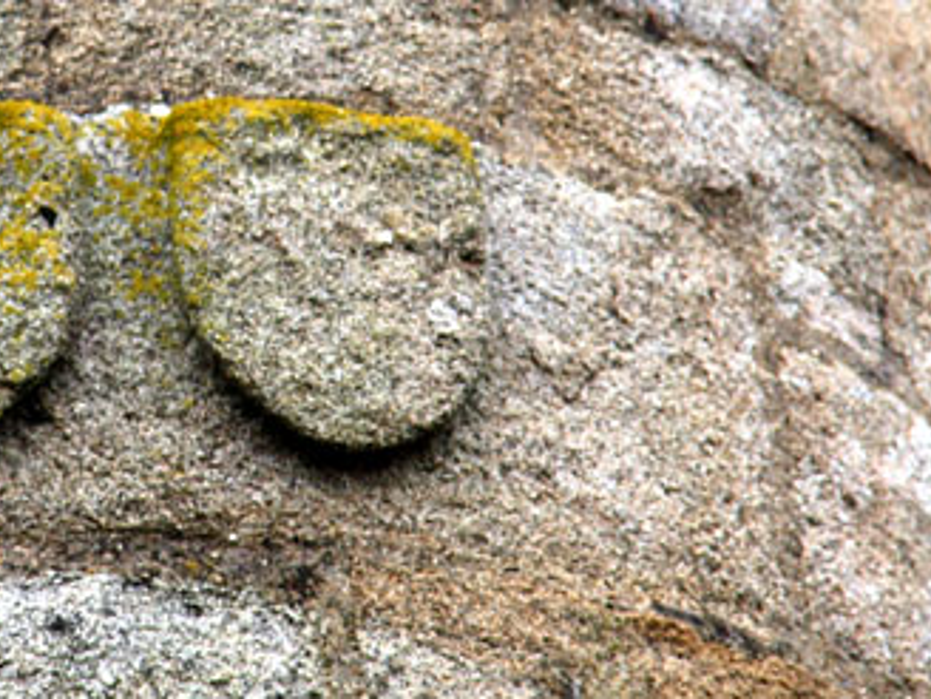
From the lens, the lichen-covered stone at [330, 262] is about 2.0 m away.
